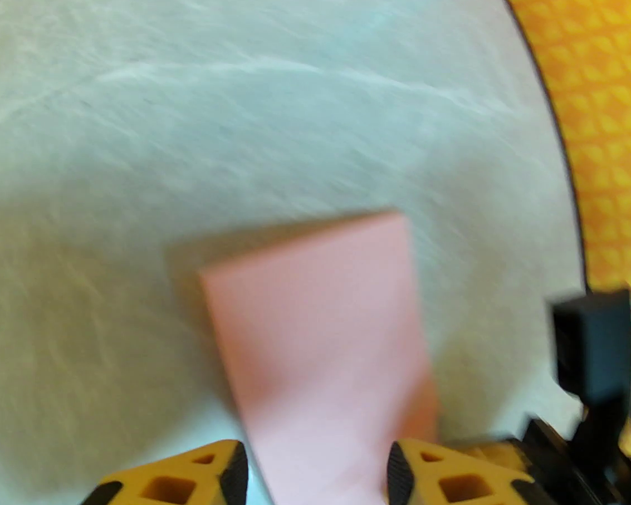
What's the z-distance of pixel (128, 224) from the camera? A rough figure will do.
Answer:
Measured from the camera, pixel (128, 224) is 97 mm away.
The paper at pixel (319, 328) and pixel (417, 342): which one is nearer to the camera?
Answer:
Of the paper at pixel (319, 328) and pixel (417, 342), the lower depth value goes to the paper at pixel (319, 328).
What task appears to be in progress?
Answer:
Apparently grasping or placing a pink, paper-like item
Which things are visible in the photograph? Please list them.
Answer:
Pink rectangular item, gripper fingers, pale marbled surface, patterned yellow-orange area, black object
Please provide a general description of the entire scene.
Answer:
A flat, pink, rectangular item resembling paper lies on a pale, marbled surface with a curved dark edge. Two yellow and black gripper fingers enter from the bottom, and a black object is visible at the lower right. A yellow-orange patterned area lies beyond the curved edge at the upper right.
